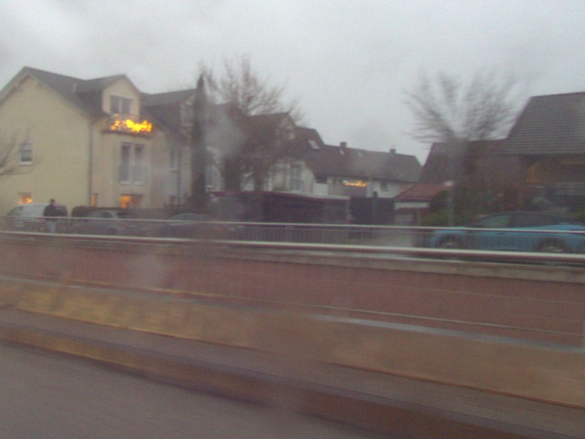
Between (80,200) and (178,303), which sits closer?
(178,303)

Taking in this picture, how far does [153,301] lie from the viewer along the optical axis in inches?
705

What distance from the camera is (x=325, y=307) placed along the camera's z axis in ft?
50.0

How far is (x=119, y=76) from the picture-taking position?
3475 cm

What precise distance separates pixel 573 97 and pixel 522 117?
25.2 metres

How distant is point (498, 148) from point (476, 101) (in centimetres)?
131

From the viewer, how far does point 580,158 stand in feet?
104

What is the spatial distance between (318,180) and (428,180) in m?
12.3

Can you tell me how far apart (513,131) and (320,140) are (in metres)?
5.28

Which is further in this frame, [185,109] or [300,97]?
[185,109]

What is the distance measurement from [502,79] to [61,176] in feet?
84.1

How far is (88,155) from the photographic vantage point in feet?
107

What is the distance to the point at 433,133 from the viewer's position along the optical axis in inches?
631

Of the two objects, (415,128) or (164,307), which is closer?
(415,128)

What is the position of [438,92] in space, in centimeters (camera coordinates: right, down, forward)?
(327, -284, 1505)

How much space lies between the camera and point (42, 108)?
33984 mm

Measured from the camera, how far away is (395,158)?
258 ft

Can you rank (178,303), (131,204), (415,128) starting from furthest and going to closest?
(131,204)
(178,303)
(415,128)

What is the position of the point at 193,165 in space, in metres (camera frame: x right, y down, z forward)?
(-5.08, -2.70, 31.56)

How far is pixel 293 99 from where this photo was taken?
32.8 metres

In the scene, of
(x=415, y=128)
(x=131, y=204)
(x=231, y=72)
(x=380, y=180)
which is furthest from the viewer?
(x=380, y=180)

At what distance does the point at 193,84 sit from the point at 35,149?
10.3 meters

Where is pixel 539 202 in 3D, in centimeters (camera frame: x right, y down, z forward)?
(1180, -84, 3300)
